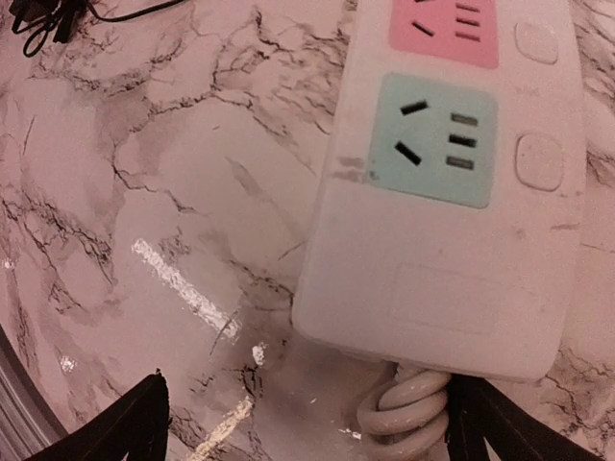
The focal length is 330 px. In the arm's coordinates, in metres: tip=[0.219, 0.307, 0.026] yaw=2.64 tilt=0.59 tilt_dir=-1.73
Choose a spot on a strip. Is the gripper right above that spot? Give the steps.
Strip: at (451, 192)
Where the gripper would land: (314, 375)
Error right in the picture ≈ 0.041 m
Error up in the picture ≈ 0.058 m
Picture right, in the arm's axes = (cos(yaw), sin(yaw)) = (cos(2.64), sin(2.64)) = (-0.877, 0.481)
Picture up, in the arm's axes = (-sin(yaw), cos(yaw)) = (-0.481, -0.877)
Move = error right × picture right + error up × picture up = 0.041 × (-0.877, 0.481) + 0.058 × (-0.481, -0.877) = (-0.064, -0.031) m
Target = tip + move = (0.219, 0.307) + (-0.064, -0.031) = (0.155, 0.276) m
Length of the move = √((-0.064)² + (-0.031)²) = 0.071 m
Lined up (within 0.02 m)? 0.071 ≥ 0.02, so no
